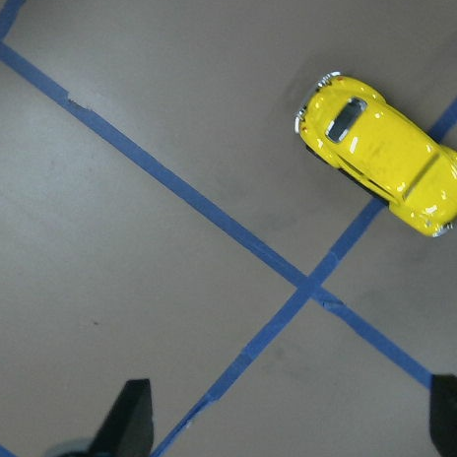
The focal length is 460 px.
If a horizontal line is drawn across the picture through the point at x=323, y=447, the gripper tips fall above it.
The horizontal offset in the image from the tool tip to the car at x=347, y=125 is 3.8 cm to the right.
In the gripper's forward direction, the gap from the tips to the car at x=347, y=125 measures 9.7 cm.
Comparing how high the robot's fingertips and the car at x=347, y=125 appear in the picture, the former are lower.
